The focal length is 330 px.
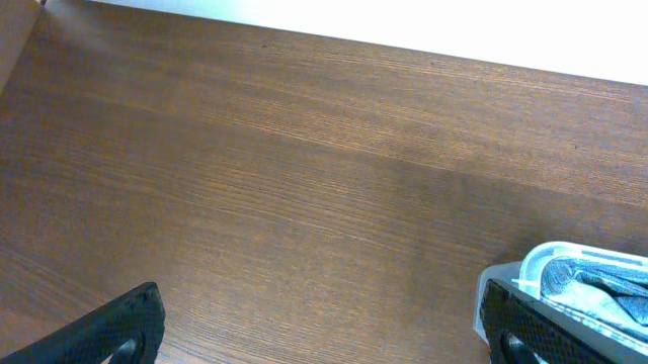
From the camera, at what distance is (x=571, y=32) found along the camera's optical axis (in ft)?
1.120

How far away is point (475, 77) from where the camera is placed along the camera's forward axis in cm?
40.5

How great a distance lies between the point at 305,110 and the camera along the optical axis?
0.415 meters

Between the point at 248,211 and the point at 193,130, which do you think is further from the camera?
the point at 193,130

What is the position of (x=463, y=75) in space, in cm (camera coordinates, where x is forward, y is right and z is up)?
(40.7, 17.3, 13.4)

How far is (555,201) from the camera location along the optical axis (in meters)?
0.363

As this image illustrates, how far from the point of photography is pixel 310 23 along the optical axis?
0.422 meters

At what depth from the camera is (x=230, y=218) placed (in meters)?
0.391

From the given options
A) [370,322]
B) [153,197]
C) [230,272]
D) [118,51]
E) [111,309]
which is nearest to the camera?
[111,309]

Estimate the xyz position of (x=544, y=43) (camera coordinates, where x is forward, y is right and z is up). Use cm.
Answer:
(36.4, 24.7, 15.6)

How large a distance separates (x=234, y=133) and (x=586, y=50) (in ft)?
1.366

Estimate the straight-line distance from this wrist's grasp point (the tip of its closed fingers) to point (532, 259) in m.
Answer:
0.198

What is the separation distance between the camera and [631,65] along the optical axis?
36.5 cm

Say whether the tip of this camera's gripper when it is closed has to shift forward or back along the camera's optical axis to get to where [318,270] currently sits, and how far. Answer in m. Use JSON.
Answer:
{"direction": "forward", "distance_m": 0.273}

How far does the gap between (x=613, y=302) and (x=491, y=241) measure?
131 millimetres

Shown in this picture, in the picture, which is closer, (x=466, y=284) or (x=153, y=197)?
(x=466, y=284)

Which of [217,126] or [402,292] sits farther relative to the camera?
[217,126]

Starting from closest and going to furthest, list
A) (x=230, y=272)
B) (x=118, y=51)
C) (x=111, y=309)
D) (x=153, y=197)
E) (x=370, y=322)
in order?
(x=111, y=309) < (x=370, y=322) < (x=230, y=272) < (x=153, y=197) < (x=118, y=51)

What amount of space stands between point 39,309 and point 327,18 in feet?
1.616

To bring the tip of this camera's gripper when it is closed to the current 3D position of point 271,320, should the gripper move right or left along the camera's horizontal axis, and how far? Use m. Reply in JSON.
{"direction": "left", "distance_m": 0.057}

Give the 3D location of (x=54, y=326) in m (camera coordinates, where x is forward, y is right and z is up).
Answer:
(0.379, -0.315, -0.167)

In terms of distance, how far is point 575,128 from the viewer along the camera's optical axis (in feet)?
1.245

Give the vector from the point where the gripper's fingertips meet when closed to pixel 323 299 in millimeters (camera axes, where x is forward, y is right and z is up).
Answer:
(266, 0, -95)

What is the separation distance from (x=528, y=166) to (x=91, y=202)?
0.531m

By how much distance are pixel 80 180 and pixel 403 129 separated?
0.415m

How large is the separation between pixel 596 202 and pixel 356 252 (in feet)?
0.887

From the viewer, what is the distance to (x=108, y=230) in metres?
0.401
